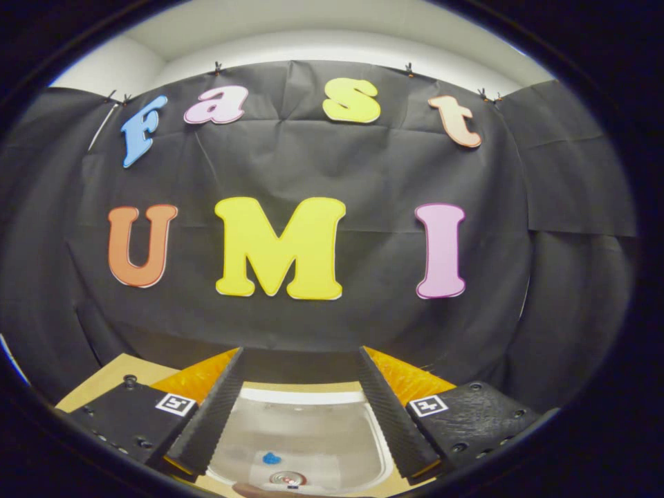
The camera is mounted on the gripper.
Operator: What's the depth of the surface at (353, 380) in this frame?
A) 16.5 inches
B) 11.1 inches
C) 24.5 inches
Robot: C)
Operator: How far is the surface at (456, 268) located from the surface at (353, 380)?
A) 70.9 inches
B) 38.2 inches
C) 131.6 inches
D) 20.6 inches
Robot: D)
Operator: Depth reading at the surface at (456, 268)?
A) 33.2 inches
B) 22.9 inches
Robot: B)
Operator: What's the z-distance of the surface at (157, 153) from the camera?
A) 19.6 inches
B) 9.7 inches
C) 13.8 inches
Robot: A)
